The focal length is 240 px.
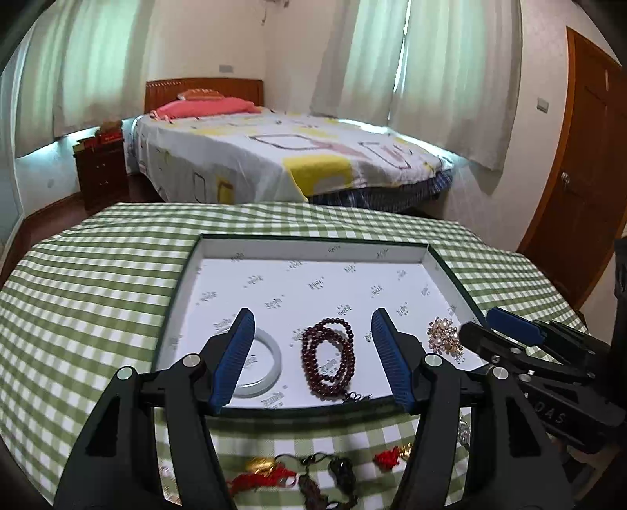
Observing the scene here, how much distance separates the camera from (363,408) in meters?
0.167

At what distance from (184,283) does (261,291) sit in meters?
0.087

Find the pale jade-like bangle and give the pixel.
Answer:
(274, 355)

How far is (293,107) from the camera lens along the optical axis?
2.176m

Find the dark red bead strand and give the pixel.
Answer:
[328, 359]

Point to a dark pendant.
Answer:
(341,471)

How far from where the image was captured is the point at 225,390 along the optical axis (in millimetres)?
70

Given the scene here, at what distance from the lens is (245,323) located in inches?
4.15

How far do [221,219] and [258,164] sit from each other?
0.632 ft

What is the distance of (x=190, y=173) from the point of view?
75.7cm

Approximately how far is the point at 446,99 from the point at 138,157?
2.247 meters

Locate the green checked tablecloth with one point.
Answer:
(98,275)

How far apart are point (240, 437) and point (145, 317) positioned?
6.25 inches

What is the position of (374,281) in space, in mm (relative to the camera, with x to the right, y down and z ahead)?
(79, 37, 308)

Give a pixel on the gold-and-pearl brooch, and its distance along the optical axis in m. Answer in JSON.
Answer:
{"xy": [443, 336], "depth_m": 0.226}

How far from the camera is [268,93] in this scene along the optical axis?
2320 mm

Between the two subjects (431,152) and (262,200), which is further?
(431,152)

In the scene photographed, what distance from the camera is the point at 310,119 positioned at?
1.647 m

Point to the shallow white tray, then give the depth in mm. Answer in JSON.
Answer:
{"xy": [447, 275], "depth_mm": 298}

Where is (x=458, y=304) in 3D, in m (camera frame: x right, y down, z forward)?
(0.188, 0.067, 0.269)

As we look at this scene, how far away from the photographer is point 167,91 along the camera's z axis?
1557 millimetres

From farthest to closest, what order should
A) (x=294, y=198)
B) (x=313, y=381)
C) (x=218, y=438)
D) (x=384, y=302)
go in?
(x=294, y=198) → (x=384, y=302) → (x=313, y=381) → (x=218, y=438)

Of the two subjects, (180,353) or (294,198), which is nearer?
(180,353)
